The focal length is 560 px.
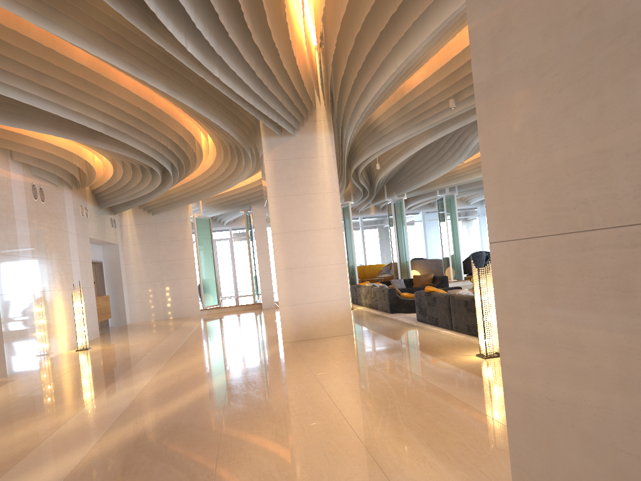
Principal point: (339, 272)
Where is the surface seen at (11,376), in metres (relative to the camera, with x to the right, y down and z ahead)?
(-5.22, 1.65, 8.83)

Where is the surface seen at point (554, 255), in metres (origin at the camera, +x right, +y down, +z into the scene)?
(0.39, -0.03, 1.01)

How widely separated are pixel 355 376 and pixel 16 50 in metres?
5.06

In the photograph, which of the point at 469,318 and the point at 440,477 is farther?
the point at 469,318

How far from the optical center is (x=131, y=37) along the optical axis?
5763 millimetres

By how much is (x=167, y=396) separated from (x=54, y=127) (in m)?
4.52

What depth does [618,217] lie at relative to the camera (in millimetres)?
830

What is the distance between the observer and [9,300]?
915 cm

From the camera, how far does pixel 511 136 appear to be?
1.12m

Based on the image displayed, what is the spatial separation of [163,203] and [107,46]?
12.4 m

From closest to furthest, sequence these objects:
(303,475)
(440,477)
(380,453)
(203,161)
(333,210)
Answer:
(440,477) → (303,475) → (380,453) → (333,210) → (203,161)

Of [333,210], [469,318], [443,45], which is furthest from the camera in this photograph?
[333,210]

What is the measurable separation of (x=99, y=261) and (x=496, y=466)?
16419mm

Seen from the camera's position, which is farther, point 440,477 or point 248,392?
point 248,392

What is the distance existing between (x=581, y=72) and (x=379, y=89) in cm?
684

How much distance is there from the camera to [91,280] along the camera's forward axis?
1419 cm

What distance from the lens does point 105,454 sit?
4.16 metres

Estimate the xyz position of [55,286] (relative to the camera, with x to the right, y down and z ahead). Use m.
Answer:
(-5.86, 0.29, 11.45)

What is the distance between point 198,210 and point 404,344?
566 inches

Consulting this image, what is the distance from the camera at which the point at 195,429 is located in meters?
4.60

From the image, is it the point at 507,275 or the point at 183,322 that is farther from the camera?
the point at 183,322

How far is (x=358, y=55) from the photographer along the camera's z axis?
6974 millimetres

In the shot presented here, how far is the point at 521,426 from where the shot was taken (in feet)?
3.94
